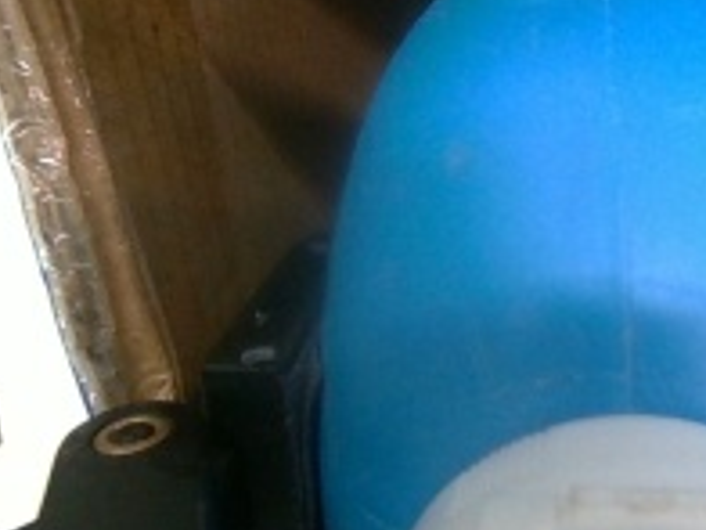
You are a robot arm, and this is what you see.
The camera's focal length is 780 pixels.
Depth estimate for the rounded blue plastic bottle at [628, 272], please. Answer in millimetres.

63 mm

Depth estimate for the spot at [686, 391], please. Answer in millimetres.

61 mm

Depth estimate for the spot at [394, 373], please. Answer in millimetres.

72 mm

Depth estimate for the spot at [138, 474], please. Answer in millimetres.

66 mm

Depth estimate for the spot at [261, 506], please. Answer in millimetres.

77 mm

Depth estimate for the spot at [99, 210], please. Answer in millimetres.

76 mm

